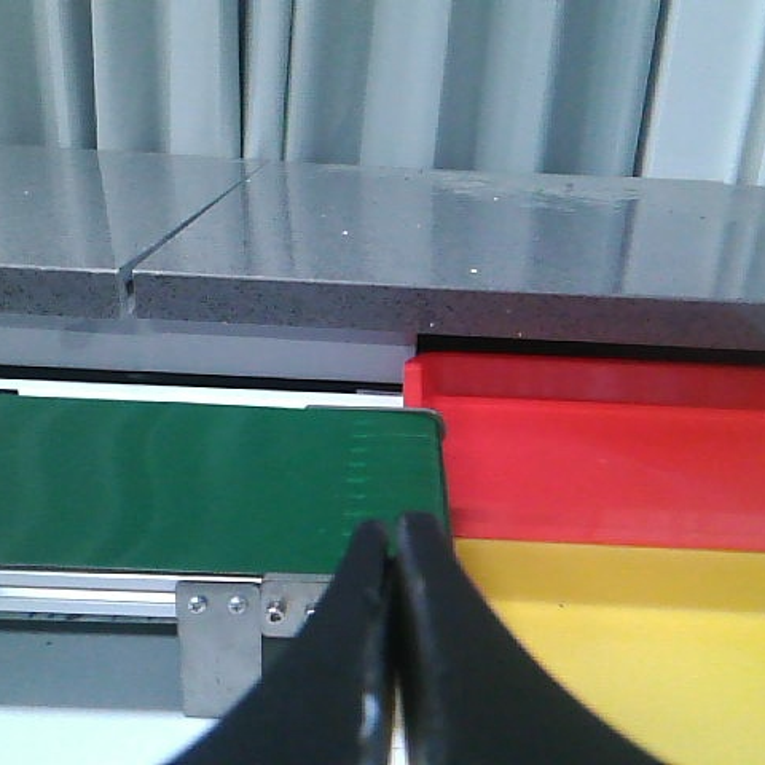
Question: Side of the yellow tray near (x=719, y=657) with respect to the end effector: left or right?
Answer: right

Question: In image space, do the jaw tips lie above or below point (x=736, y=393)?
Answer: below

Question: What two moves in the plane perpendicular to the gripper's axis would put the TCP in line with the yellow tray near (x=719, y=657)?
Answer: right: 5.9 inches, then down: 7.3 inches

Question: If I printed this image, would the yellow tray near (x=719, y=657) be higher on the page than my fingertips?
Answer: no

